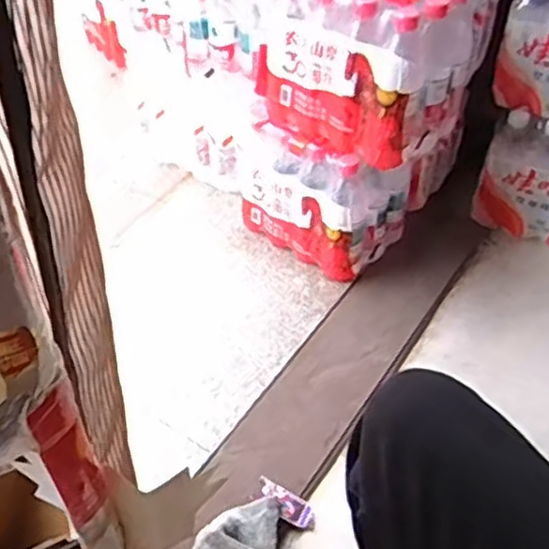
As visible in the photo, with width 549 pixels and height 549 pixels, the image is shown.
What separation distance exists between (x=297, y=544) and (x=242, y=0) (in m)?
0.80

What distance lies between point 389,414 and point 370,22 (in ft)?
1.94

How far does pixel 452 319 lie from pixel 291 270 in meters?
0.28

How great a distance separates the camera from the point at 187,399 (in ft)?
3.45

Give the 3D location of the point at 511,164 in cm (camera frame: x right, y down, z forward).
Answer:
(41.1, -19.5, 129.1)

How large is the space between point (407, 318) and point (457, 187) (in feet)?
0.95

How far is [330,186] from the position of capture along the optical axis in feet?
3.67

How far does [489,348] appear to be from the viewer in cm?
118.0

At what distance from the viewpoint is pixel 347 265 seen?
1188 millimetres

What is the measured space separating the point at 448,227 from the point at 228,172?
429 mm

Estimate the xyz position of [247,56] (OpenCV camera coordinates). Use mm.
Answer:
(-48, -358, 1154)

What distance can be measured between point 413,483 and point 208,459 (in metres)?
0.49

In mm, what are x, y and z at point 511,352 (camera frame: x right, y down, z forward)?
(373, 123, 1181)

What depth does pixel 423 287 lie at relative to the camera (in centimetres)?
131.7

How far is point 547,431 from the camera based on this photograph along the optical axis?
108.1 centimetres

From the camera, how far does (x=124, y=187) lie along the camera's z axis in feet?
4.93

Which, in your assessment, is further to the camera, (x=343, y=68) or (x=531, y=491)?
(x=343, y=68)

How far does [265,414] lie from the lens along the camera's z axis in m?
1.05

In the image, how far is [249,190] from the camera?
1.26m
